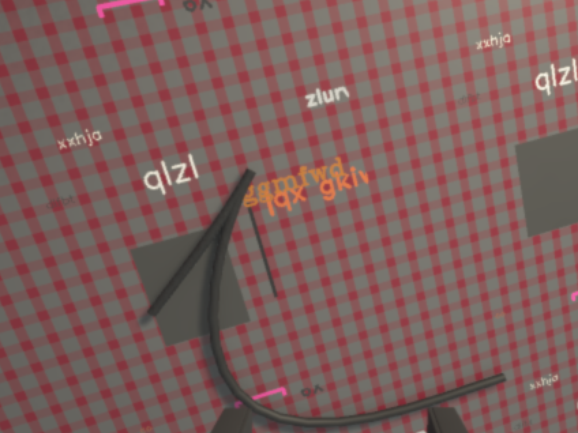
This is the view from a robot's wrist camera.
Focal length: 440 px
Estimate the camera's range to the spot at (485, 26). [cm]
20.4

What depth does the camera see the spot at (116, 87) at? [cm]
20.6

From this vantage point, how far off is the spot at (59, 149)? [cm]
21.1

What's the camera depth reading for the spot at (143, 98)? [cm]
20.7

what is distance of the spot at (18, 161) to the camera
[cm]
21.1

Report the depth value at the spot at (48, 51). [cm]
20.2

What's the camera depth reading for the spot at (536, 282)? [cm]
23.6

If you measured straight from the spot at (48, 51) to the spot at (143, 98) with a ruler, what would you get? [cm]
4.1

